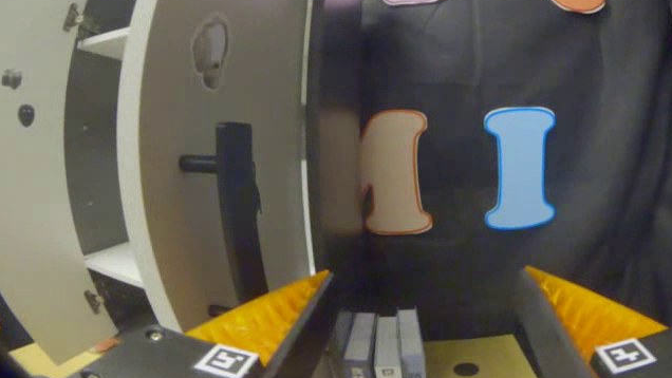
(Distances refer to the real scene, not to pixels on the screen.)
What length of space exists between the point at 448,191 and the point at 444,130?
0.498ft

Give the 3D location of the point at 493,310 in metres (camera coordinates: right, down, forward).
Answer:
(0.365, 0.362, 0.732)

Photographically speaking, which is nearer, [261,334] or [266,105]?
[261,334]

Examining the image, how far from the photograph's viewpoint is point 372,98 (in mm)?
708

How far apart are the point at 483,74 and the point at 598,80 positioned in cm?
27.6

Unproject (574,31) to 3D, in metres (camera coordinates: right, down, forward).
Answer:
(0.517, -0.392, 0.534)

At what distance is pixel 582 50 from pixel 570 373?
782mm

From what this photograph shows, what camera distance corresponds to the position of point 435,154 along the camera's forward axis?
693 millimetres

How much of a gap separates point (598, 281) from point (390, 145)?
66.5 cm

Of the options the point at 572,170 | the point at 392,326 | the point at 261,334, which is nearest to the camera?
the point at 261,334

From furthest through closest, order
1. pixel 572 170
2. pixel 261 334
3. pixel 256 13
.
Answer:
pixel 572 170
pixel 256 13
pixel 261 334

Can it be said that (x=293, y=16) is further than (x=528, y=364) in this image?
No

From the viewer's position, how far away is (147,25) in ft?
0.396

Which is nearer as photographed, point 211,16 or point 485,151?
point 211,16

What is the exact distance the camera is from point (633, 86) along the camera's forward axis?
496 millimetres

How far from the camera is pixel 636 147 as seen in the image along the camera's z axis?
0.520m

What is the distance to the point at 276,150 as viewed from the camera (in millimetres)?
300

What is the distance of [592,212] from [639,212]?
15.1cm

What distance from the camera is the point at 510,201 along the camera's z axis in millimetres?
660

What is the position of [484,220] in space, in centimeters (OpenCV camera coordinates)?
(31.9, 8.6, 69.0)

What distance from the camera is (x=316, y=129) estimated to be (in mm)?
356

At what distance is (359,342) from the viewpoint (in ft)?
1.497

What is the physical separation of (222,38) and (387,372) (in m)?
0.464
